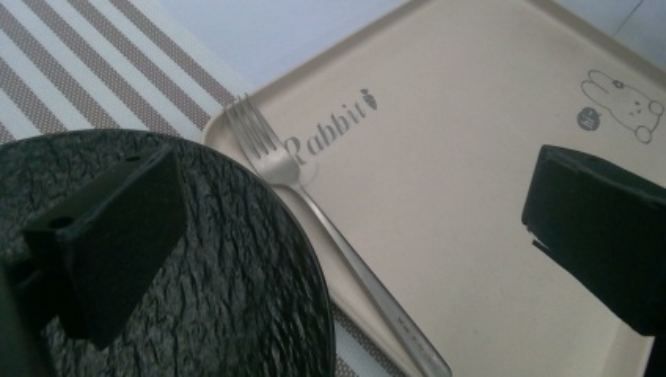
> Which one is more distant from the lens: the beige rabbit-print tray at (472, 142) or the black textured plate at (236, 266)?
The beige rabbit-print tray is more distant.
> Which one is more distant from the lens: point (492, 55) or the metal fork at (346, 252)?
Point (492, 55) is more distant.
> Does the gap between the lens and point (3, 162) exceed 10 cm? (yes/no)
Yes
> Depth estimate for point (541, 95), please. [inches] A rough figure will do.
The camera is 11 in from point (541, 95).
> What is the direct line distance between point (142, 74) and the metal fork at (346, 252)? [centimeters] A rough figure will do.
It comes to 18 cm.
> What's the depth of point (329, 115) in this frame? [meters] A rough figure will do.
Estimated at 0.24 m.
